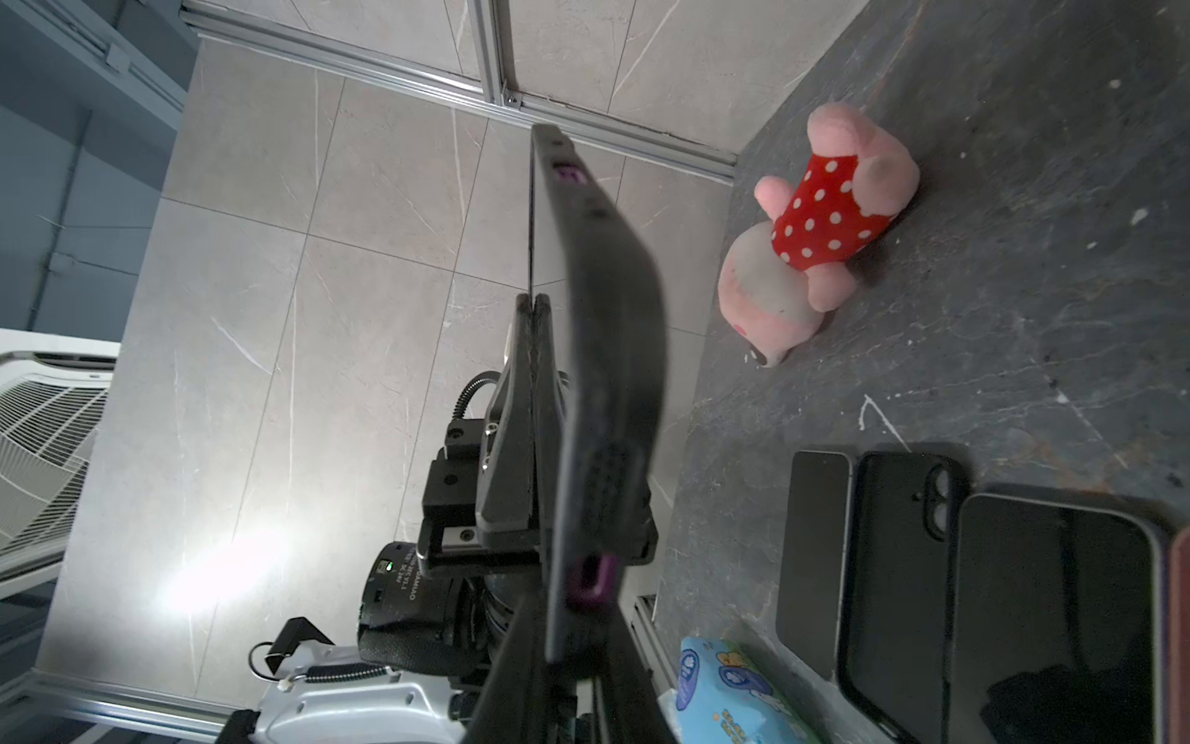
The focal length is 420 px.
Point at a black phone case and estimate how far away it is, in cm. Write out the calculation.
Location: (902, 500)
Opposite edges: (843, 590), (948, 601)
Apparent size = √((948 − 843)² + (601 − 590)²) = 106 px
Real size ≈ 6.5 cm
Distance from the camera = focal length × real size ÷ apparent size = 420 × 6.5 ÷ 106 = 25.8 cm
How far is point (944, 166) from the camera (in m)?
0.28
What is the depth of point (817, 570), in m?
0.32
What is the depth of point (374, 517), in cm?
67.4
